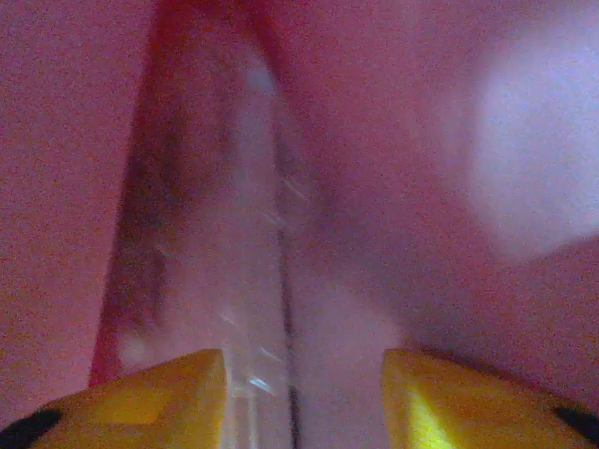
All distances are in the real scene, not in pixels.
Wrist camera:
range pixel (x=524, y=414) to pixel (x=459, y=389) ... 0.4in
foreground pick, pixel (x=548, y=407) vs pixel (x=213, y=414) ... Pixel (x=548, y=407)
depth reading for pixel (x=76, y=420) ... 2.4in
camera depth of pixel (x=536, y=324) ... 3.0in
pixel (x=199, y=361) minus pixel (x=524, y=414) depth ... 0.8in
pixel (x=459, y=389) camera distance ... 2.7in
distance from pixel (x=76, y=420) to pixel (x=199, y=361) ... 1.0in
